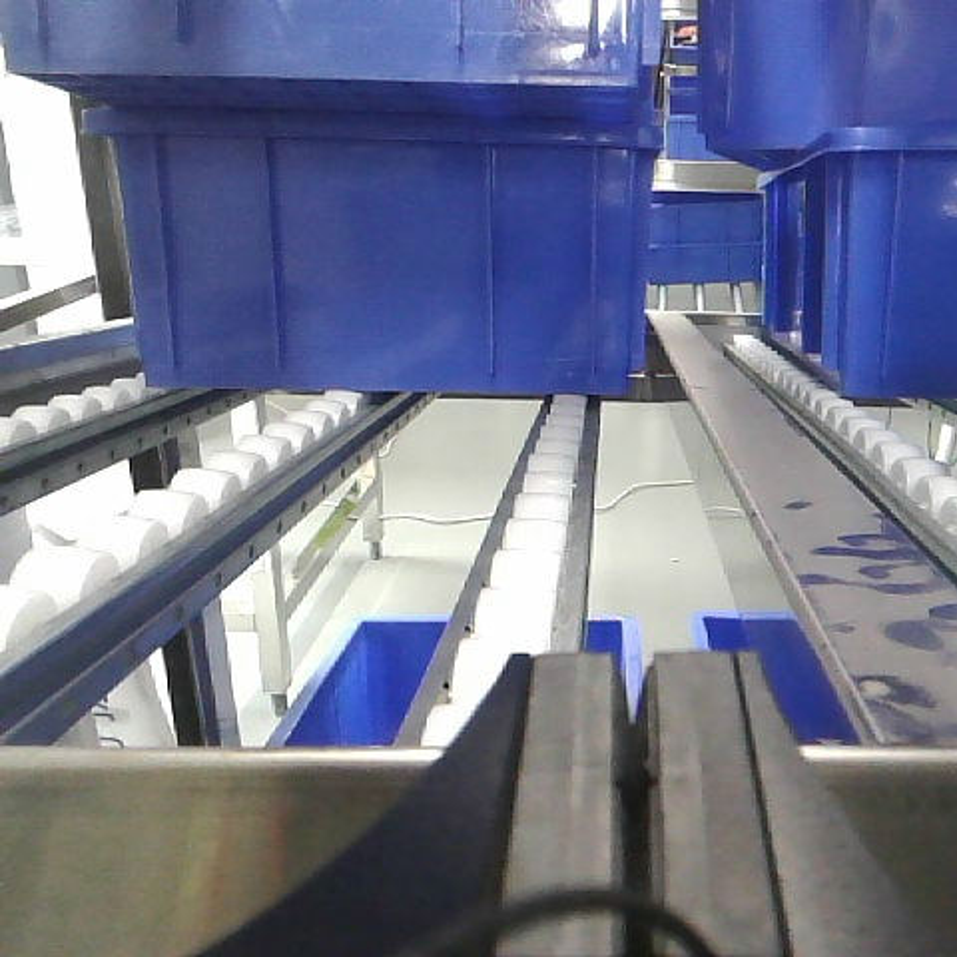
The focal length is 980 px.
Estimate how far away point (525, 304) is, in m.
0.628
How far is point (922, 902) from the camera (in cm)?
15.6
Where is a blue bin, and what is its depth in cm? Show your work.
Pixel: (316, 250)
Edges: (129, 246), (642, 257)
Size in pixels = sqrt((642 - 129)^2 + (257 - 246)^2) = 513 px
Real size: about 31.5 cm
Depth = focal length * real size / size in pixels = 980 * 31.5 / 513 = 60.2 cm
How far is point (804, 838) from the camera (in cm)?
7.8
